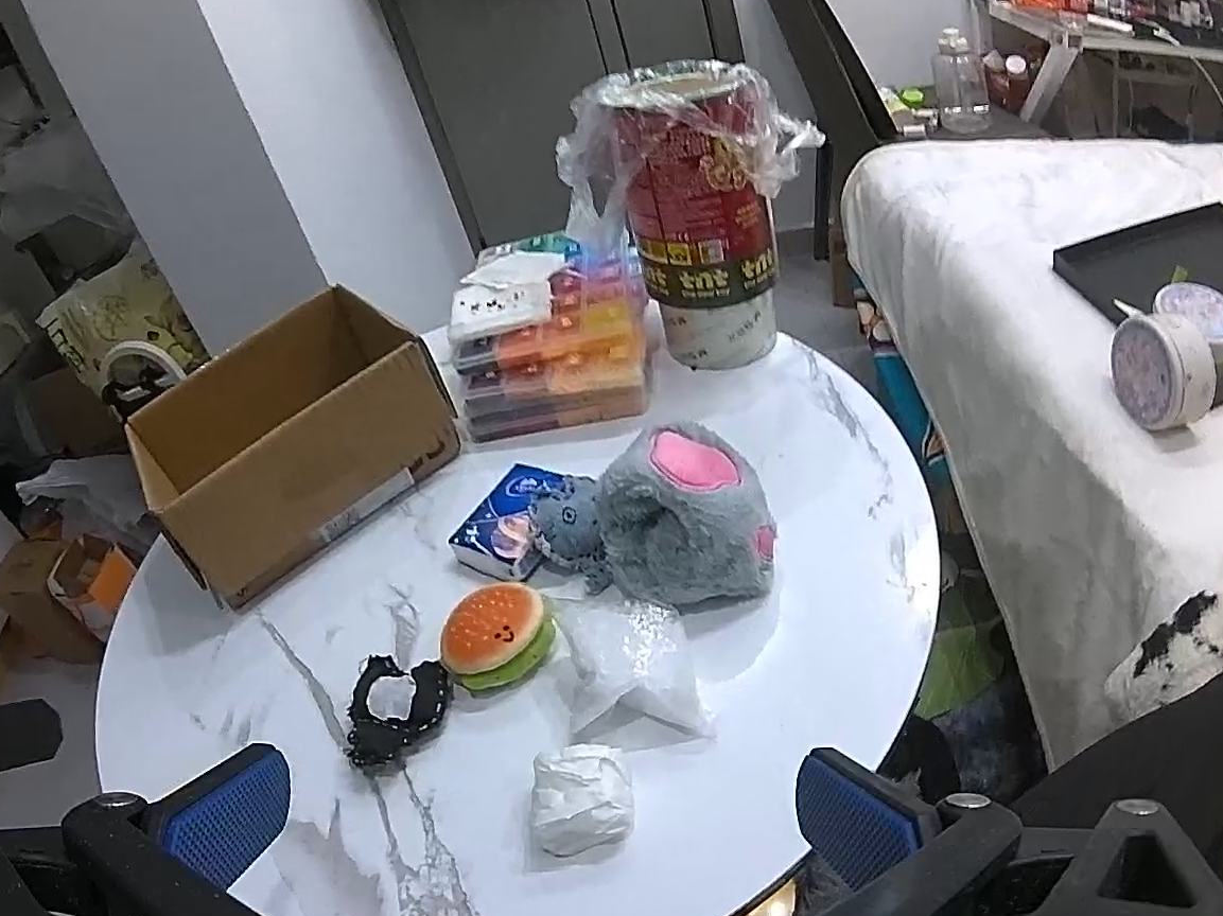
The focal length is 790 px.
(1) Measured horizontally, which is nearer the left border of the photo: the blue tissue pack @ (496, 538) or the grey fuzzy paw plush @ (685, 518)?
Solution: the blue tissue pack
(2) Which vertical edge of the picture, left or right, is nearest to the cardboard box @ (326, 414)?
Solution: left
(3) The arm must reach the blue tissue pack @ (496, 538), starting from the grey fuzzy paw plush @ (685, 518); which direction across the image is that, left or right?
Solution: left
